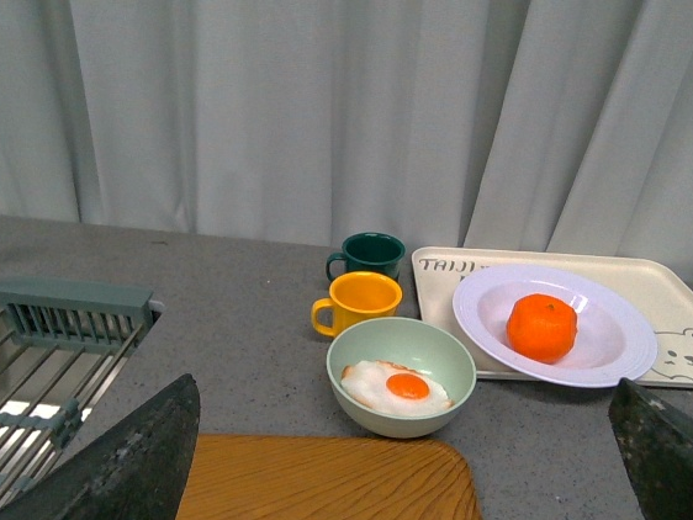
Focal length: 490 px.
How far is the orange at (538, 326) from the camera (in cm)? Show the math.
Physical size ≈ 7.0 cm
Opposite edges: (510, 317), (575, 339)
Size in pixels = sqrt((575 - 510)^2 + (339 - 317)^2) = 69 px
Depth = focal length * physical size / size in pixels = 490 * 7.0 / 69 = 49.7 cm
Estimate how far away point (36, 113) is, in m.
0.672
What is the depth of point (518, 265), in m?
0.658
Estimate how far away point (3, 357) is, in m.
0.590
